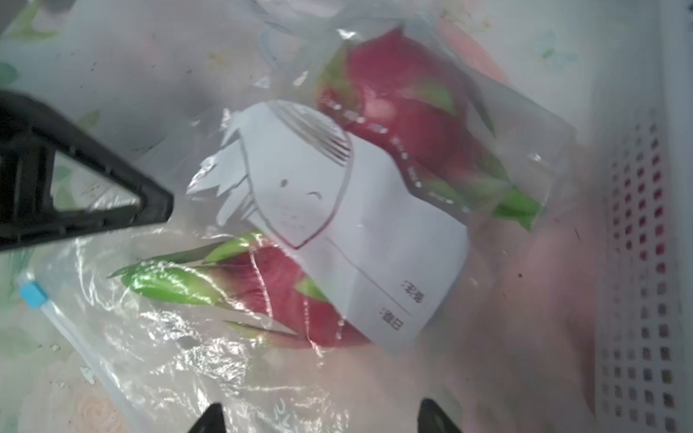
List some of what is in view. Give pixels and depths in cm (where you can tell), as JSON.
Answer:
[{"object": "dragon fruit", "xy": [286, 304]}, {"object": "zip-top bag", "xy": [199, 381], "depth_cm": 22.1}]

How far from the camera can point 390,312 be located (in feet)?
0.541

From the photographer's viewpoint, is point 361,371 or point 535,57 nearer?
point 361,371

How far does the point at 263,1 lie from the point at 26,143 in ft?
0.926

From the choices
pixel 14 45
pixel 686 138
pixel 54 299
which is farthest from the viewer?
pixel 14 45

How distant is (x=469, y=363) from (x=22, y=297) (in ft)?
1.169

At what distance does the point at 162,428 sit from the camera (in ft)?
0.688

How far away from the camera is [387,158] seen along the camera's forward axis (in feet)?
0.578

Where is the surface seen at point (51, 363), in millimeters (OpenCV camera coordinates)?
(-228, 105, 215)

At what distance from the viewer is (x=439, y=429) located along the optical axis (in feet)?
0.265

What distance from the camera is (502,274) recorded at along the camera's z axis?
0.265 meters

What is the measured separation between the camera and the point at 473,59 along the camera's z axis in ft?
1.073

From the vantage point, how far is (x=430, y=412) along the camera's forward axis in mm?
89

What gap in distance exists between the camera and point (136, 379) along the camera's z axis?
0.714 feet

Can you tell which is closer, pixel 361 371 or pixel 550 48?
pixel 361 371

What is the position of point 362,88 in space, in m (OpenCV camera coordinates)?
(0.009, -0.078, 0.215)

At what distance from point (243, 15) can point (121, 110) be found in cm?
15.0

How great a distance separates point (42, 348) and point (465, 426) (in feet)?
1.064
